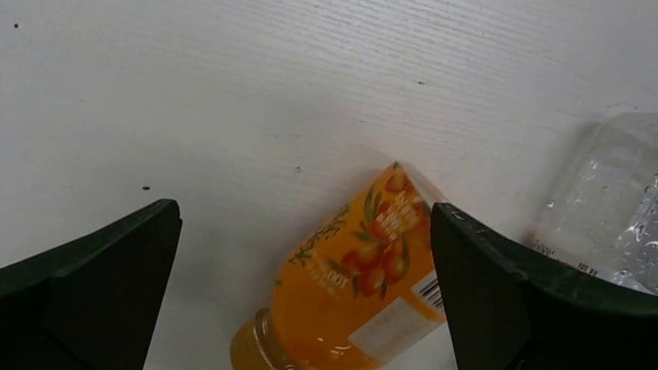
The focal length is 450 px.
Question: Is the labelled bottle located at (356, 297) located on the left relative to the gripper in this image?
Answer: No.

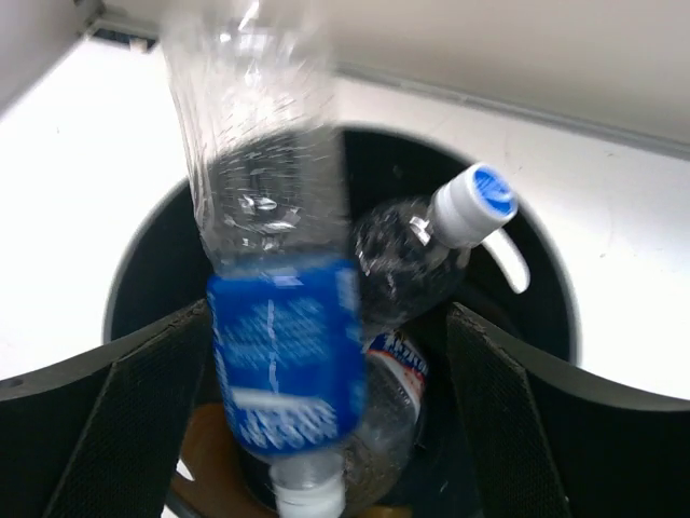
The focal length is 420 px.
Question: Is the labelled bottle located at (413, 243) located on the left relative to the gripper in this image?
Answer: No.

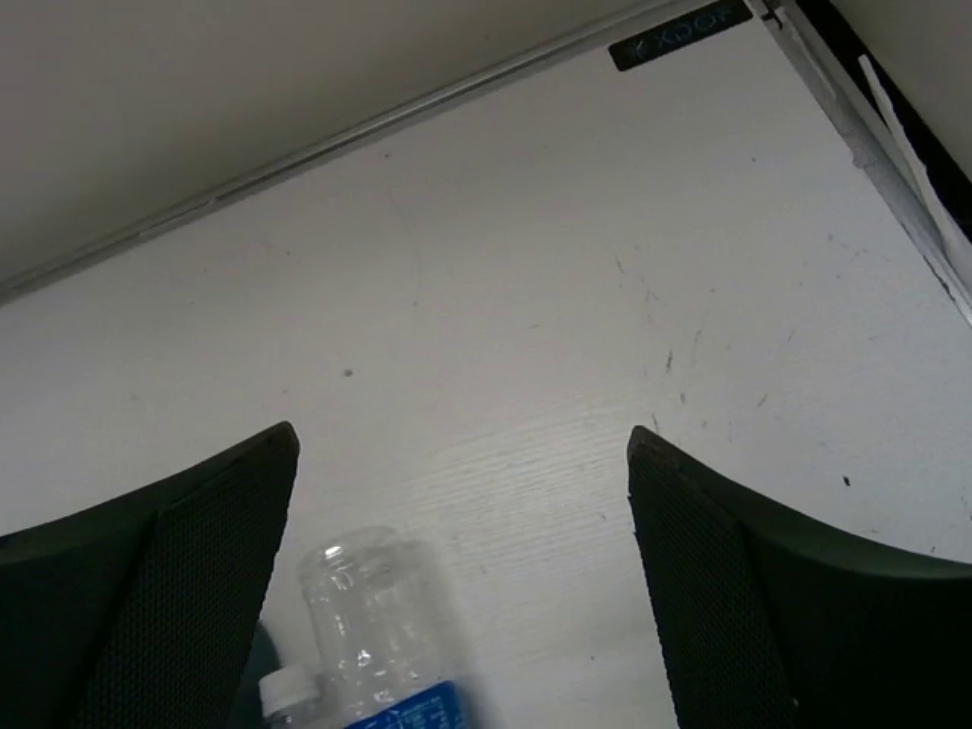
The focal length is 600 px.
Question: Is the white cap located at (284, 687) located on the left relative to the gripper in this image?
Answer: Yes.

